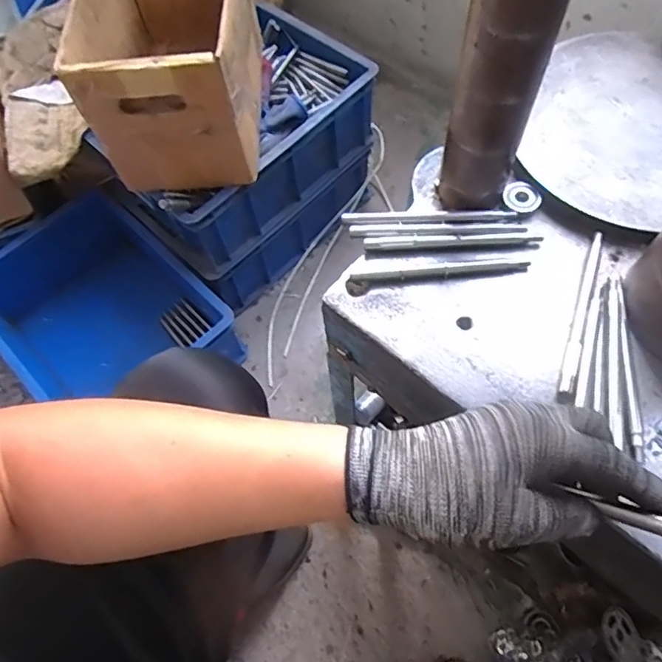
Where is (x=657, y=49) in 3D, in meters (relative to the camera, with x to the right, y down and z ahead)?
(0.351, -0.302, 0.579)

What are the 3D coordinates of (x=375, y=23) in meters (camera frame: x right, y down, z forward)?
(0.099, -0.680, 1.190)

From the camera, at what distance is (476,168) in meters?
0.479

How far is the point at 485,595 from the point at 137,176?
77.2 centimetres

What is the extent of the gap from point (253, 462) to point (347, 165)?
0.735 meters

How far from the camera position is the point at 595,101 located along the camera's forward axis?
1.805 ft

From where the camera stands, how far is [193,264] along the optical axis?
844mm

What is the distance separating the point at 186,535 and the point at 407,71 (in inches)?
44.34

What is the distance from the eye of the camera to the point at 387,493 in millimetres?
302

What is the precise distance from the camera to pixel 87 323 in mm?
1035

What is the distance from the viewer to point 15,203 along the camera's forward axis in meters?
0.899

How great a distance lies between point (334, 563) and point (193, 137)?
24.80 inches

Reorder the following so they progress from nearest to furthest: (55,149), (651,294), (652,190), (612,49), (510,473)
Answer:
(510,473), (651,294), (652,190), (612,49), (55,149)

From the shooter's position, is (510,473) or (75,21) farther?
(75,21)

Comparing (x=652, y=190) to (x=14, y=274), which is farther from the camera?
(x=14, y=274)

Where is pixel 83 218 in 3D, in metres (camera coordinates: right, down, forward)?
(-0.438, -0.199, 0.951)

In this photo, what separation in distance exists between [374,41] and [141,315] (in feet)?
2.624

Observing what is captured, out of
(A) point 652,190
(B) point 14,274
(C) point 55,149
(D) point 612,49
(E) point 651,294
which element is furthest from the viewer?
(B) point 14,274

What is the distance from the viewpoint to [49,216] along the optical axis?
3.070ft

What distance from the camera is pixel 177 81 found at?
611 mm

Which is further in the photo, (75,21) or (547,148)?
(75,21)

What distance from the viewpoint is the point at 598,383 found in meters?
0.431

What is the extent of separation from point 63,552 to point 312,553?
0.522 m
